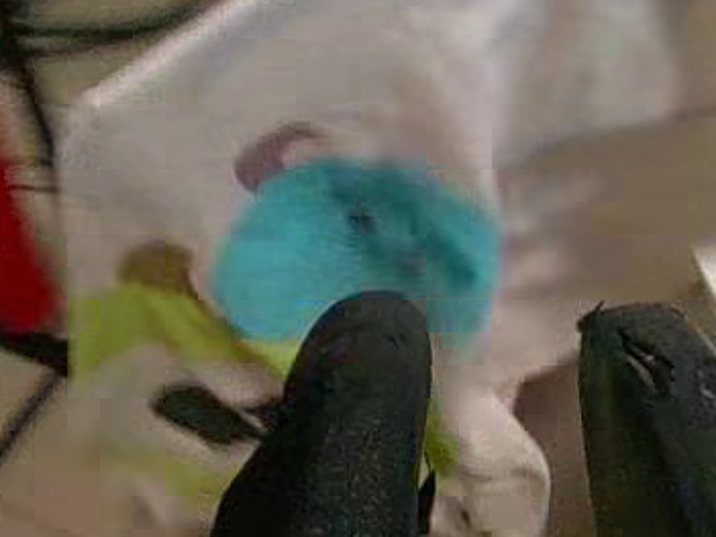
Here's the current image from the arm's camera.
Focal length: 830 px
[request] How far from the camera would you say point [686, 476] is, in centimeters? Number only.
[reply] 6.4
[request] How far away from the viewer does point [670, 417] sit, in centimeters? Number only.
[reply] 6.9
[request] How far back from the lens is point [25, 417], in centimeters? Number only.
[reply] 96.5
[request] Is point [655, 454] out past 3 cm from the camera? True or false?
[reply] true
